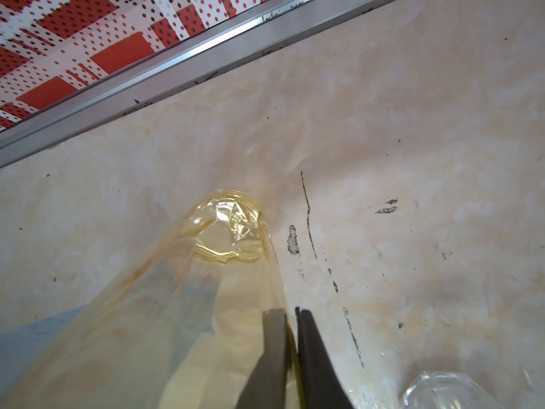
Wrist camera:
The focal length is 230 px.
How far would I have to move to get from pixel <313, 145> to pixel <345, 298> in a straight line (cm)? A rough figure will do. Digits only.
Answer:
11
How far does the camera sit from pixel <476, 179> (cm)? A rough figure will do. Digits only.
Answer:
15
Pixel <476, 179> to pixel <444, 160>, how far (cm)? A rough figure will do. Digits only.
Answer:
2
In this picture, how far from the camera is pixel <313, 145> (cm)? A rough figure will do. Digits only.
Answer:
18
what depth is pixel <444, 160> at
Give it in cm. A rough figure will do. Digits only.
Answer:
15
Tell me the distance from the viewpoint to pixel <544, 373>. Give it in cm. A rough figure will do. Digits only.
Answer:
13
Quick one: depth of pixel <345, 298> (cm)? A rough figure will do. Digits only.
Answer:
17
